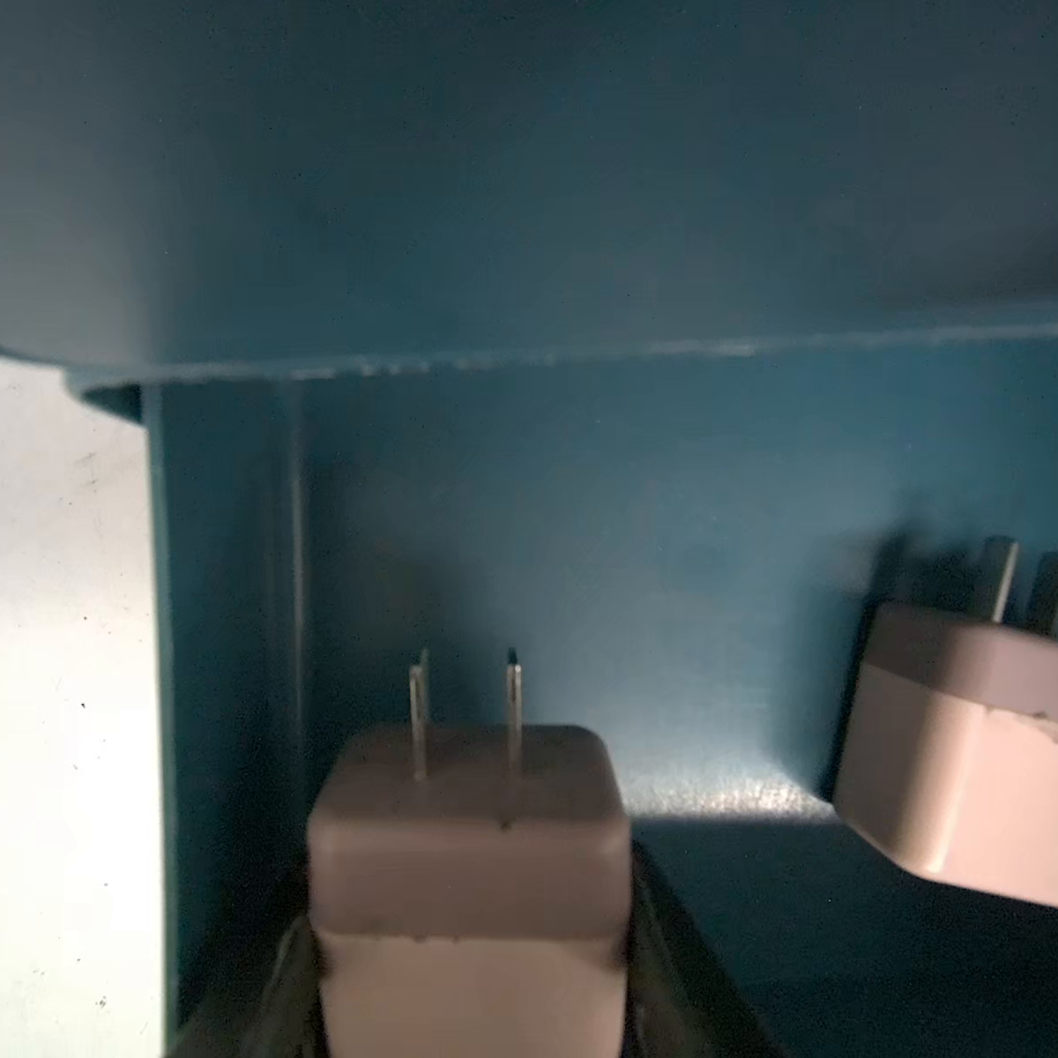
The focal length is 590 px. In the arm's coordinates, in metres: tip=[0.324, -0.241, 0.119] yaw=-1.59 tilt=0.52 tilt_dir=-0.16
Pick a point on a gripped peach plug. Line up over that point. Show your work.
Gripped peach plug: at (470, 823)
Going straight down, the gripper lands at: (456, 865)
Gap right in the image ~ 0.000 m
Gap up in the image ~ 0.015 m
Image right, in the arm's axes = (cos(yaw), sin(yaw)) = (cos(-1.59), sin(-1.59)) = (-0.019, -1.000)
Image up, in the arm's axes = (-sin(yaw), cos(yaw)) = (1.000, -0.019)
Move = gap right * image right + gap up * image up = 0.000 * (-0.019, -1.000) + 0.015 * (1.000, -0.019) = (0.015, 0.000) m
Target = tip + move = (0.324, -0.241) + (0.015, 0.000) = (0.339, -0.241) m
Length of the move = sqrt(0.015**2 + 0.000**2) = 0.015 m
Lined up before the move (within 0.02 m)? 0.015 < 0.02, so yes
